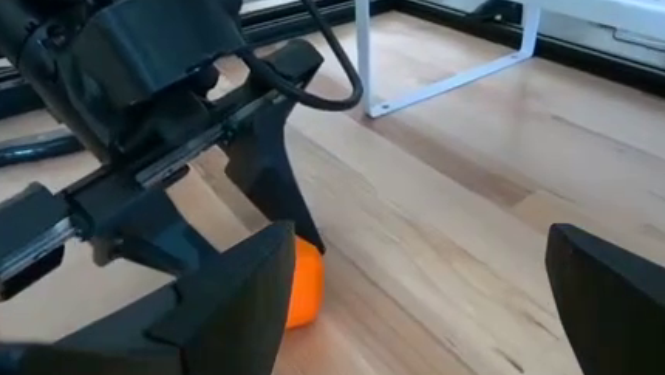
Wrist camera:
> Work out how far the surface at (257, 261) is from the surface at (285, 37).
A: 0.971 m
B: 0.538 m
B
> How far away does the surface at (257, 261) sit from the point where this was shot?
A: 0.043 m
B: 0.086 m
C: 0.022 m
B
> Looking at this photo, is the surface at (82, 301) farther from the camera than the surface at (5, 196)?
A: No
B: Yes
A
